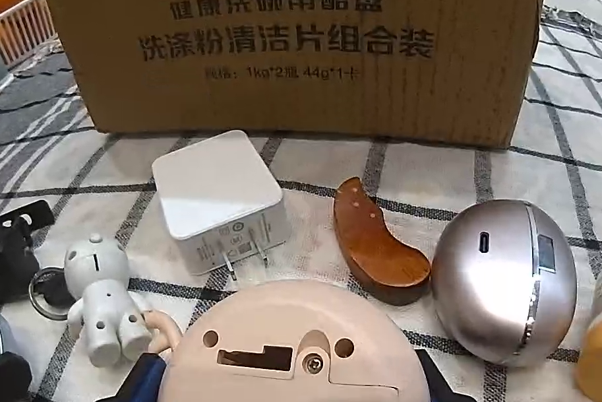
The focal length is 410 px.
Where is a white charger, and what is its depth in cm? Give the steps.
Location: (218, 195)
Endpoints: (166, 228), (278, 185)
Apparent span = √((278 - 166)² + (228 - 185)²) = 120 px
Real span ≈ 4.4 cm
Depth = focal length · real span / apparent span = 410 · 4.4 / 120 = 15.0 cm
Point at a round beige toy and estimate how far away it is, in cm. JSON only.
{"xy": [295, 397], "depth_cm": 8.4}
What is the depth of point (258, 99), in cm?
18.5
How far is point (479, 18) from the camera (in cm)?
12.7
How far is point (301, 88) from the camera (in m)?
0.176
